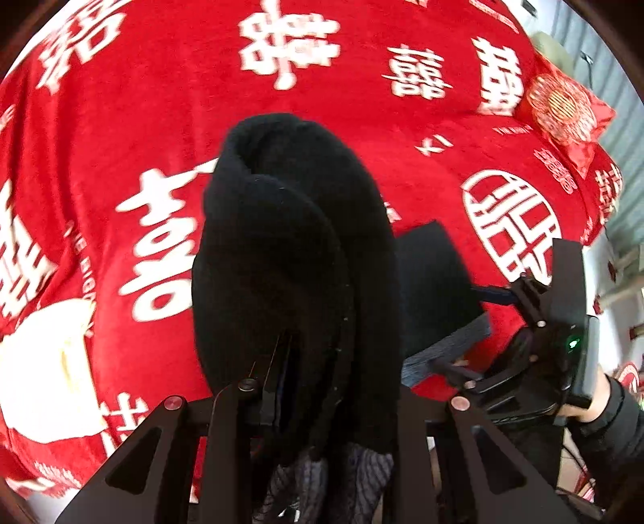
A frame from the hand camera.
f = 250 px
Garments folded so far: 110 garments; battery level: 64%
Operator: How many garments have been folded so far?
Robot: 110 garments
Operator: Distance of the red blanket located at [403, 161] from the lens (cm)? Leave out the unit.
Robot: 43.1
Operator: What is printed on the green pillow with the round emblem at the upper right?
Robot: The pillow with the round emblem is red, not green; it has an ornate round pattern.
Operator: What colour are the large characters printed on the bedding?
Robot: White.
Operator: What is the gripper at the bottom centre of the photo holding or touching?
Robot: It is holding a piece of black fabric that looks like a garment.
